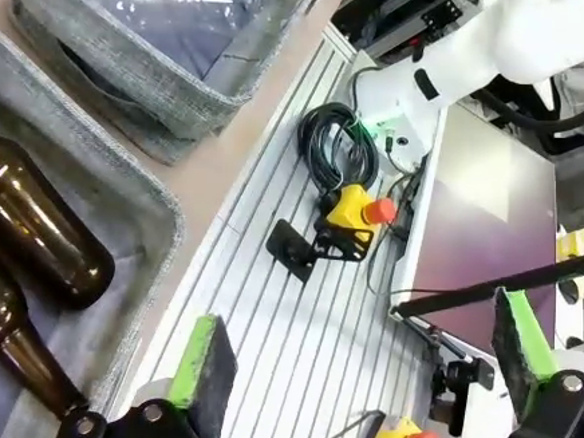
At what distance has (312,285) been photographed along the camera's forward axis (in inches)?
27.65

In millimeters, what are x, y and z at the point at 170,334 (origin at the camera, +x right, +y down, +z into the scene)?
(-138, 130, 528)

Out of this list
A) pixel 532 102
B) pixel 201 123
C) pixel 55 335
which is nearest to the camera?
pixel 55 335

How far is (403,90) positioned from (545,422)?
0.783 meters

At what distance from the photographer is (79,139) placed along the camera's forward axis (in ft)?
1.005

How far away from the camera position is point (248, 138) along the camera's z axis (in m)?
0.510

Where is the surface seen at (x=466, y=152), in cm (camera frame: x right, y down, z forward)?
(37.6, -14.3, 99.4)

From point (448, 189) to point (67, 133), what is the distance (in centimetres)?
76.3

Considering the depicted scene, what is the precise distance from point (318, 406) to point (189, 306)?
0.760ft

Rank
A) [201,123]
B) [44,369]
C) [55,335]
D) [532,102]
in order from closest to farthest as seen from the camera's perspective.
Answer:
1. [44,369]
2. [55,335]
3. [201,123]
4. [532,102]

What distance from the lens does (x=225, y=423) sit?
1.752ft

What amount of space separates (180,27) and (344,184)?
1.334ft

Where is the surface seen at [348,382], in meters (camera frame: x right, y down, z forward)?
(0.080, 0.242, 0.688)

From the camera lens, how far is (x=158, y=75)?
34.2cm

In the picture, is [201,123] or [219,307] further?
[219,307]

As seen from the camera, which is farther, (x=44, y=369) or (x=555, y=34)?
(x=555, y=34)

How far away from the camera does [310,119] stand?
777mm

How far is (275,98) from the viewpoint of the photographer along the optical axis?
0.553 m

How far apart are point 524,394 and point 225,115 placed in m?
0.317

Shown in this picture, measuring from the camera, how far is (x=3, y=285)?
0.263 meters

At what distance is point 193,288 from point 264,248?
12.9 cm

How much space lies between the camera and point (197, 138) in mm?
422

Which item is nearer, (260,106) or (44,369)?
(44,369)
